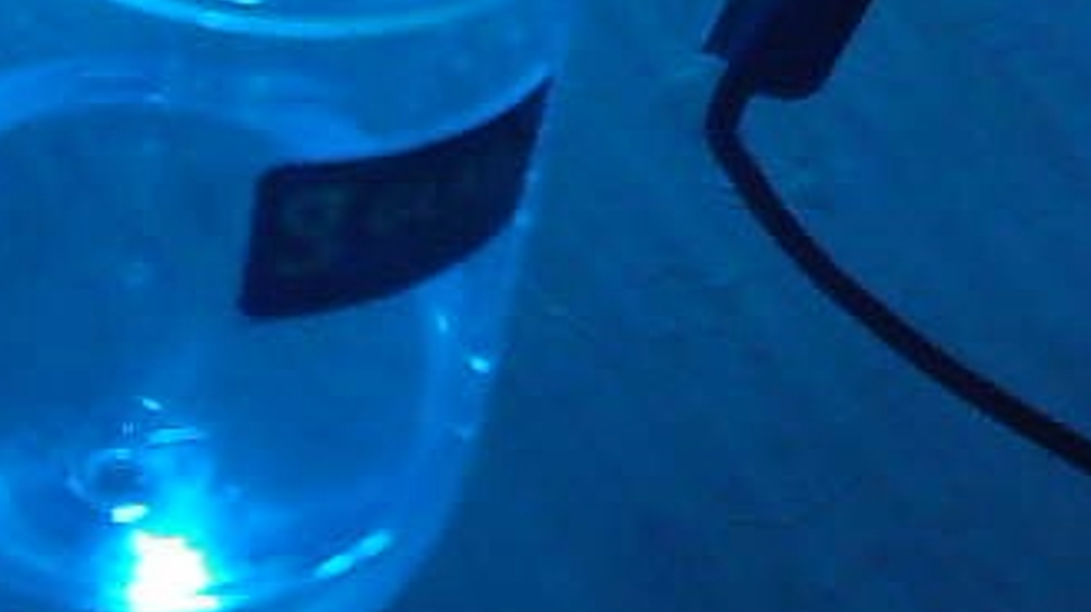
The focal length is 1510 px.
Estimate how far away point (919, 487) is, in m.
0.35
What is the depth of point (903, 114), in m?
0.45
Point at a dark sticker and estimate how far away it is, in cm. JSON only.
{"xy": [350, 231], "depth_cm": 11.0}
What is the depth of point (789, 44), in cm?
18.5
